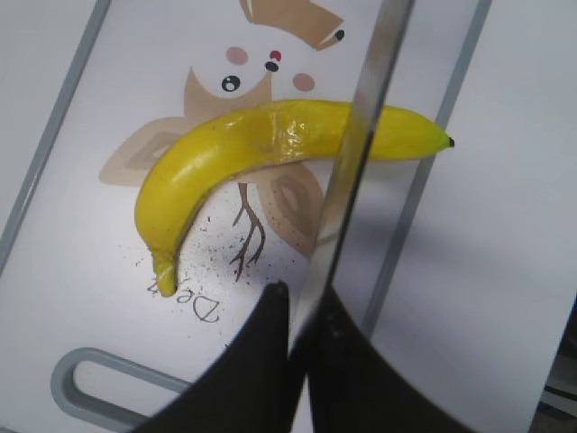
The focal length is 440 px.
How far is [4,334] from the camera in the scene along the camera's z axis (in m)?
0.260

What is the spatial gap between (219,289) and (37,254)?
0.351 feet

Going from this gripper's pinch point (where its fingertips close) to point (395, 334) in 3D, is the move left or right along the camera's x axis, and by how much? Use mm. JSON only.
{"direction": "right", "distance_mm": 19}

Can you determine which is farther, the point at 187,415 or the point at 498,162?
the point at 498,162

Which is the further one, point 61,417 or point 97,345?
point 97,345

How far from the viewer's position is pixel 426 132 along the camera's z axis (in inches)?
9.55

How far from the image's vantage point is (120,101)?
259 millimetres

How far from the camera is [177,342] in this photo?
89 mm

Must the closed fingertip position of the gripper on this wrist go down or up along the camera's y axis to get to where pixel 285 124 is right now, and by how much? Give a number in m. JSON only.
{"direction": "up", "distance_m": 0.075}

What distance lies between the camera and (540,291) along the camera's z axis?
0.284m

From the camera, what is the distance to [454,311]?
0.281 metres

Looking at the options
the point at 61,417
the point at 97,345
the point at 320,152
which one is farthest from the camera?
the point at 97,345

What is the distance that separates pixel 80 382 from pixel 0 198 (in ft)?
0.389

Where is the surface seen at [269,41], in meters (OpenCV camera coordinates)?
(-0.013, -0.095, 0.262)

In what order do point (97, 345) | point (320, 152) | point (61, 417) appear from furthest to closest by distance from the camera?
point (97, 345) → point (320, 152) → point (61, 417)

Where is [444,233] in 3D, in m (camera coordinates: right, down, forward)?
(0.096, 0.019, 0.279)

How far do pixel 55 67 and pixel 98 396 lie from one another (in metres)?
0.241

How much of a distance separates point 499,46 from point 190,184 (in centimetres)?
20.6

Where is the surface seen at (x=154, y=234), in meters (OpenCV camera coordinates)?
(-0.073, 0.016, 0.238)

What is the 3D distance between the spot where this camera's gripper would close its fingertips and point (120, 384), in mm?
55

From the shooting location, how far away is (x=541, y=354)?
0.284 m

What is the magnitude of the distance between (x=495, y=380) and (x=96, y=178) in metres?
0.275

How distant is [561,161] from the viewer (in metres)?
0.281

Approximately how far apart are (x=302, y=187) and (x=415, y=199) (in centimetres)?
7.1

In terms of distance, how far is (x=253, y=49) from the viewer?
10.31 inches

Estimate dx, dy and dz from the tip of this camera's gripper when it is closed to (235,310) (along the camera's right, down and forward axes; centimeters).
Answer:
(-3.5, 3.2, 14.5)
